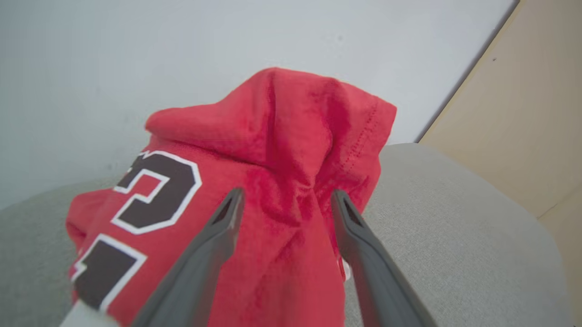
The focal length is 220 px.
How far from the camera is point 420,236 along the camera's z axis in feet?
0.899

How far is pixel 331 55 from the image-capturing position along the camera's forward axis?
0.430m

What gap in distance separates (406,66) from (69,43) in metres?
0.660

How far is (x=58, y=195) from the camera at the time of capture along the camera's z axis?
196 millimetres

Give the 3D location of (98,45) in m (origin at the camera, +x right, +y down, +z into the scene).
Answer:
(-0.227, -0.160, 0.251)

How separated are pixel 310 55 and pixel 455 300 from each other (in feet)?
1.383

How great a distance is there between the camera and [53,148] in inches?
11.61

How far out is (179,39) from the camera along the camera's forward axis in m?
0.291

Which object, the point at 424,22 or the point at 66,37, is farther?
the point at 424,22

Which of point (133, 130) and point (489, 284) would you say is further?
point (133, 130)

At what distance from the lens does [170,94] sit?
1.085 ft

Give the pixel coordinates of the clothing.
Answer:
(282,136)

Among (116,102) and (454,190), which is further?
(454,190)

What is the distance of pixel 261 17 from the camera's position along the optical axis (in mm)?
323

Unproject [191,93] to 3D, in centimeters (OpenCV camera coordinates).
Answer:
(-15.4, -13.6, 34.7)

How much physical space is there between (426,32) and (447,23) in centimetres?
8.1

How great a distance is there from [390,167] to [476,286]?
9.19 inches

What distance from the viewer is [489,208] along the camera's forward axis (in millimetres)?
421
